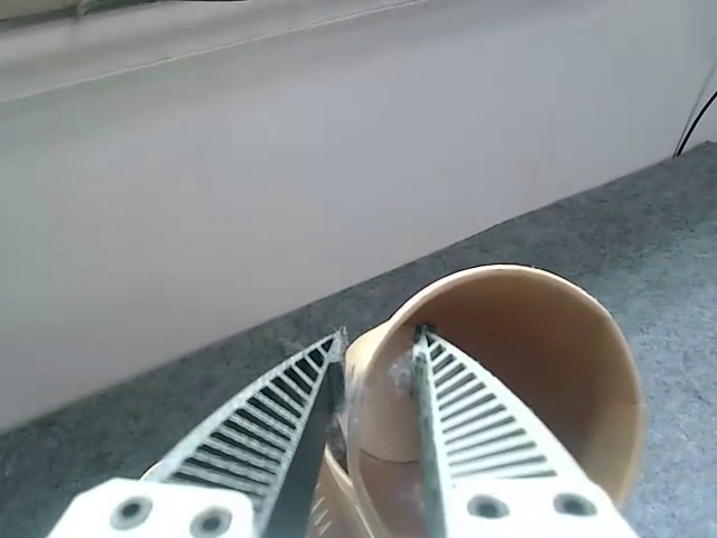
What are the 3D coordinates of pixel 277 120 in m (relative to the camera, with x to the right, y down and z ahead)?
(-0.055, -0.101, 0.345)

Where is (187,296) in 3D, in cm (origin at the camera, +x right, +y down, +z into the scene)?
(-13.5, 2.2, 40.1)

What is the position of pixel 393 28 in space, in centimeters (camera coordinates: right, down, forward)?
(2.4, -16.2, 34.4)

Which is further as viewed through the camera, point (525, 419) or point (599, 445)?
point (599, 445)

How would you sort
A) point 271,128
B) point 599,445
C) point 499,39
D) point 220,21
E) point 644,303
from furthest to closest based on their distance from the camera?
point 644,303 > point 499,39 > point 271,128 > point 220,21 > point 599,445

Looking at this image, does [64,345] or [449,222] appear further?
[449,222]

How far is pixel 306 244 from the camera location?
16.67 inches

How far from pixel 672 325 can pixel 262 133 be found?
1.168ft

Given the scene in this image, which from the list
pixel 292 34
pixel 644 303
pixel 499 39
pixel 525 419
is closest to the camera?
pixel 525 419

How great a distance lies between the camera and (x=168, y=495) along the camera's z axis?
7.6 cm

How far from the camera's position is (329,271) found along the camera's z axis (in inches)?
17.88

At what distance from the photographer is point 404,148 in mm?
410

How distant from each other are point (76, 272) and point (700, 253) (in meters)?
0.524

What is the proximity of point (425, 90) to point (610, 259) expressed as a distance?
241mm

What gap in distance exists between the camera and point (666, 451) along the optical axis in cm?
33.8

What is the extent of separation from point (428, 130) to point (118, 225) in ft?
0.797

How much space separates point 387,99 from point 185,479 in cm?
33.4

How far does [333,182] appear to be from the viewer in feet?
1.304

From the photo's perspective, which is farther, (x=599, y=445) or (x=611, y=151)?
(x=611, y=151)

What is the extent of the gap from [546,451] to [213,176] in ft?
1.010

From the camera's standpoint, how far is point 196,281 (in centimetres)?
39.6

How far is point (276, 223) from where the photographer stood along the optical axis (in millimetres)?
396

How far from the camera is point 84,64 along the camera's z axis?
0.253m
